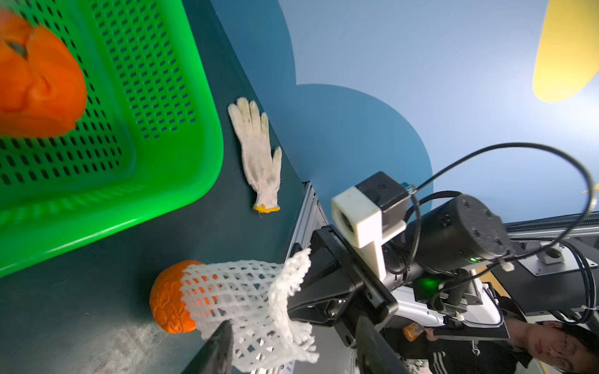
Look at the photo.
lateral correction for the white glove: Left
the half-covered orange distance from viewpoint: 19.5cm
gripper approach distance the white glove: 33.7cm
